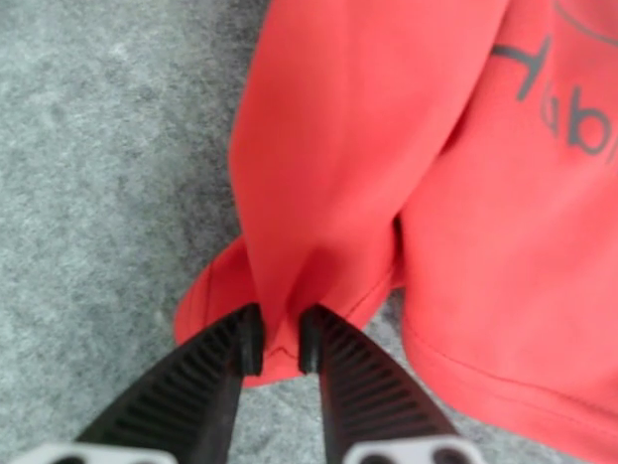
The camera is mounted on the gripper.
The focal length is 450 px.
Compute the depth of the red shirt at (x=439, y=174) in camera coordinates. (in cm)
13.4 centimetres
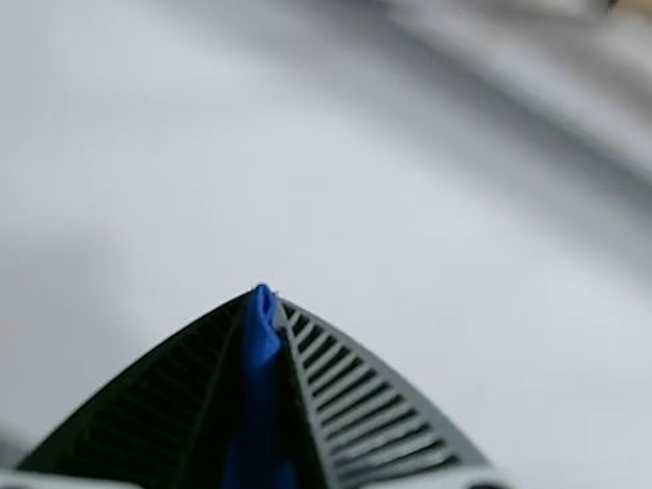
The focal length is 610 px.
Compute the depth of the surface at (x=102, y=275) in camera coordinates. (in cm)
25.8 centimetres
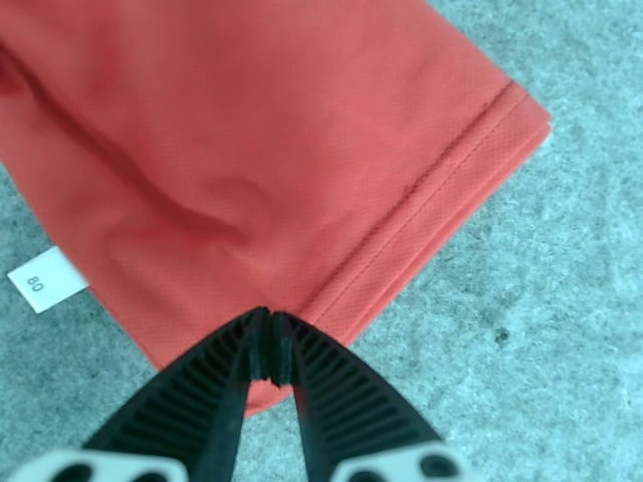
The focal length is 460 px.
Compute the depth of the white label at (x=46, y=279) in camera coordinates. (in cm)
16.3 centimetres
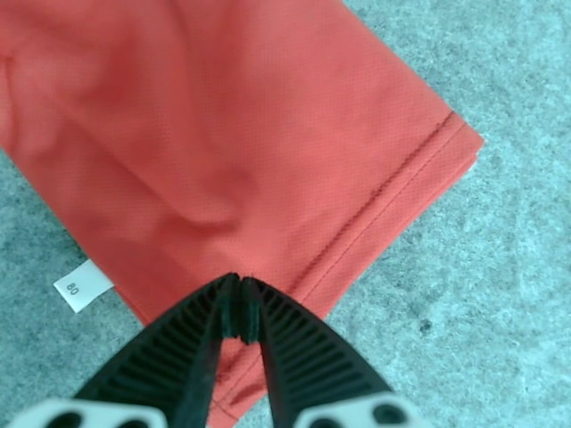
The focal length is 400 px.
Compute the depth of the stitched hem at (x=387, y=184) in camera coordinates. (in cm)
15.9 centimetres
